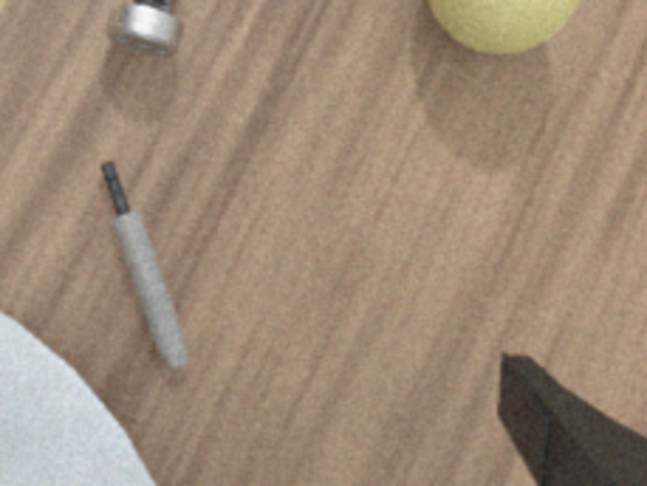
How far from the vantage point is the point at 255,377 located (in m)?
0.271

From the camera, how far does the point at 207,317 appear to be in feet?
0.880

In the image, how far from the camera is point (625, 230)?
0.303m

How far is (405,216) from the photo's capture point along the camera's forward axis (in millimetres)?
284

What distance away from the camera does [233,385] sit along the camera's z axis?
269 millimetres

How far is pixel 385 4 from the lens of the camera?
285 mm

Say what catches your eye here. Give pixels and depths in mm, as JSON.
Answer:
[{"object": "plug", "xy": [145, 275], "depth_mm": 256}]

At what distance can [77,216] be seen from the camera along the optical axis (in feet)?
0.851
